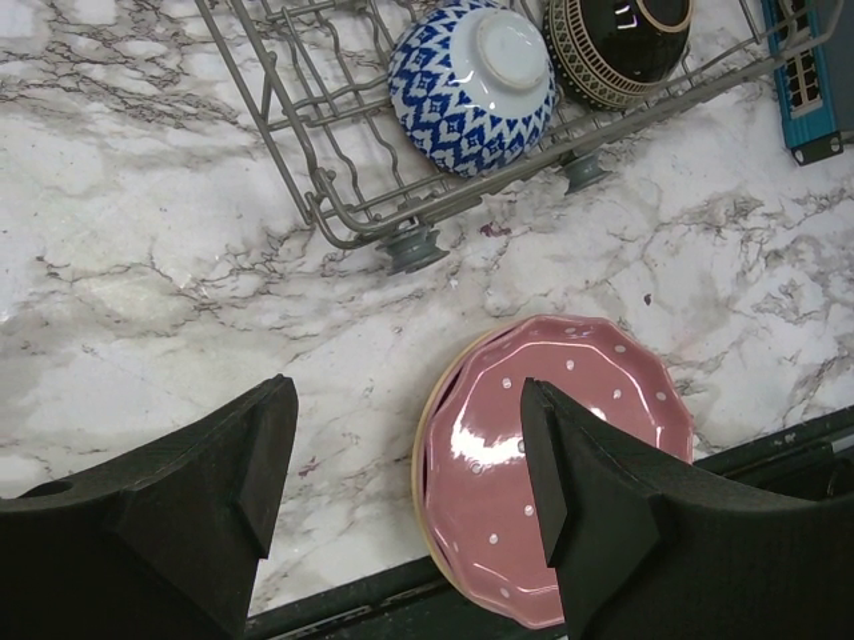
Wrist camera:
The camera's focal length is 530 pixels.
side offset from the jaws to the blue-and-white patterned bowl at column 470, row 72: right by 2.9 centimetres
side offset from the jaws to the dark brown bowl at column 615, row 52: right by 13.3 centimetres
side offset from the jaws to the pink plate at column 478, row 499: right by 3.6 centimetres
lens-to-pink plate at column 478, row 499 distance: 32.8 centimetres
